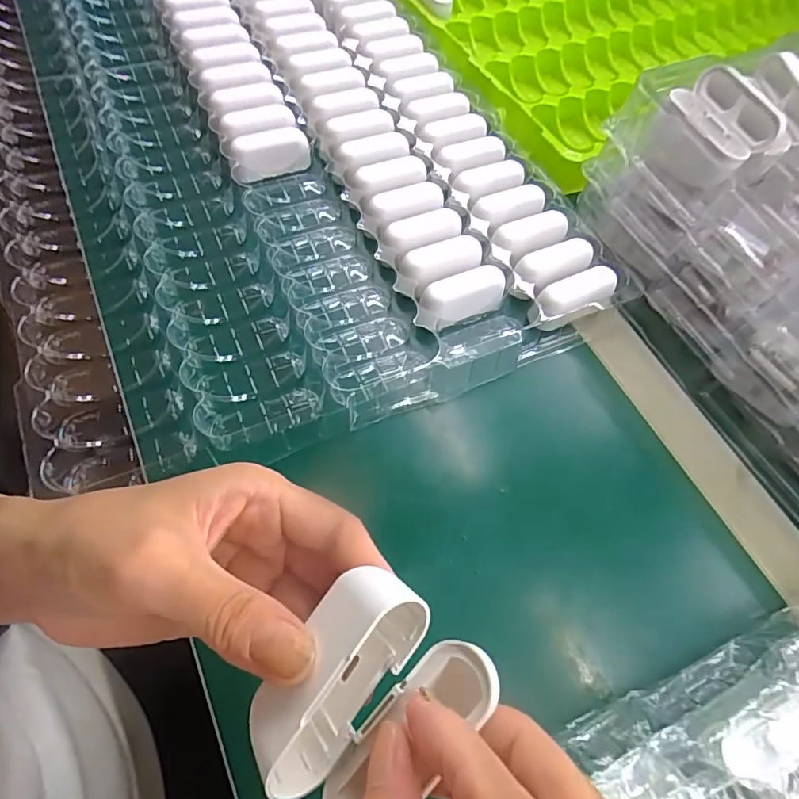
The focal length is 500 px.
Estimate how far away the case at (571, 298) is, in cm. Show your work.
Endpoints: (538, 312), (617, 280)
Actual size ≈ 5.9 cm
Apparent size = √((617 - 538)² + (312 - 280)²) = 85 px
Distance from the camera = focal length · actual size / apparent size = 500 · 5.9 / 85 = 34.7 cm
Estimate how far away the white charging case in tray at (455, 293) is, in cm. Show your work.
Endpoints: (417, 313), (506, 281)
Actual size ≈ 6.4 cm
Apparent size = √((506 - 417)² + (313 - 281)²) = 95 px
Distance from the camera = focal length · actual size / apparent size = 500 · 6.4 / 95 = 33.7 cm
